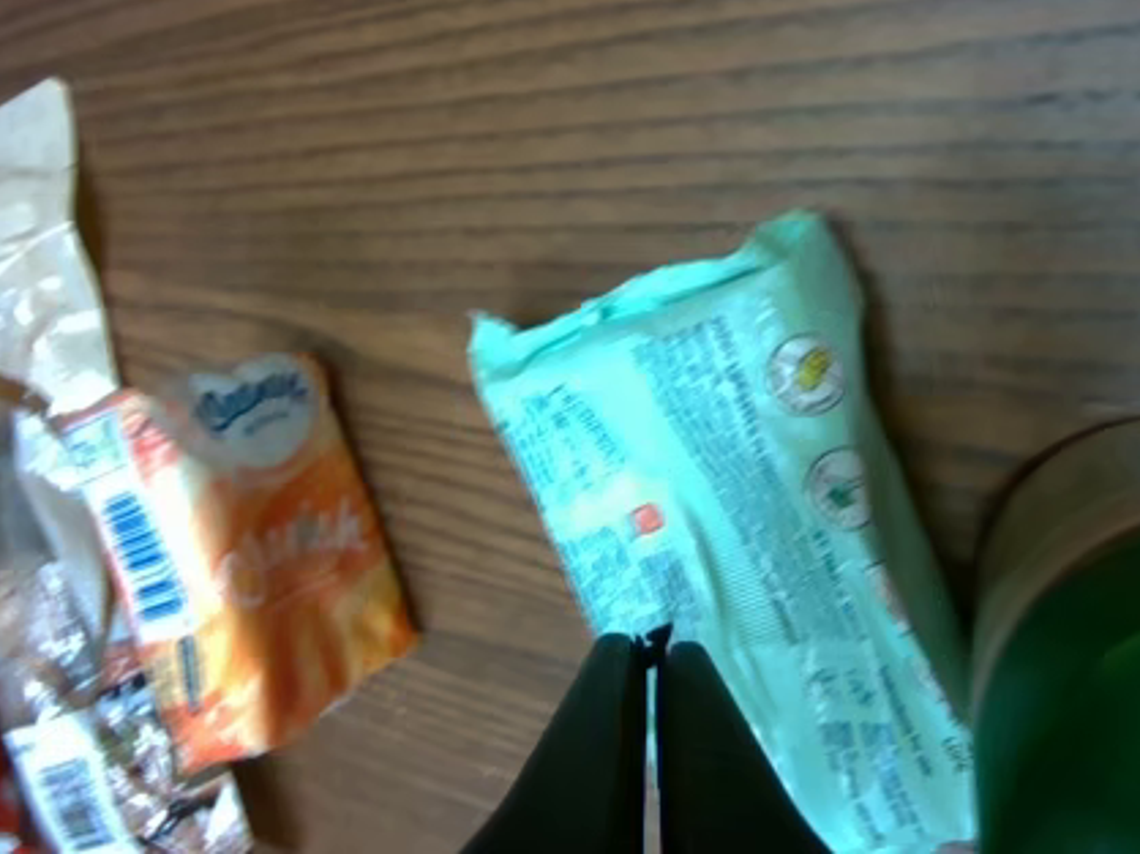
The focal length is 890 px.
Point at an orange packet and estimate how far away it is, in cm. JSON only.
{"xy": [222, 487], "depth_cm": 17.2}
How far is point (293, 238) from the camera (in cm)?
21.3
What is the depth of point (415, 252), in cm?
20.2
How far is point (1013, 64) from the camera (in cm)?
15.6
